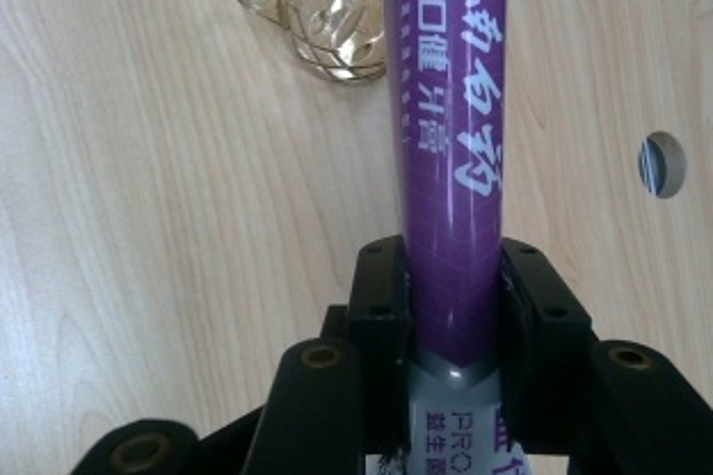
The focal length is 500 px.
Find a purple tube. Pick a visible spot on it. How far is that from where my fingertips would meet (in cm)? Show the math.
Where the fingertips would meet: pixel (436, 286), depth: about 11.2 cm
Purple tube: pixel (446, 17), depth: about 7.6 cm
Forward = object depth - fingertip depth = 7.6 - 11.2 = -3.6 cm
Right of the fingertips: about -0.1 cm
Down from the fingertips: about -4.4 cm
Straight-line distance = sqrt(forward^2 + right^2 + down^2) = sqrt((-3.6)^2 + (-0.1)^2 + (-4.4)^2) = 5.7 cm
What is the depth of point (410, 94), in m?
0.082
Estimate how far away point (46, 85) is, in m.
0.222
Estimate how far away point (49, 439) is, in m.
0.221
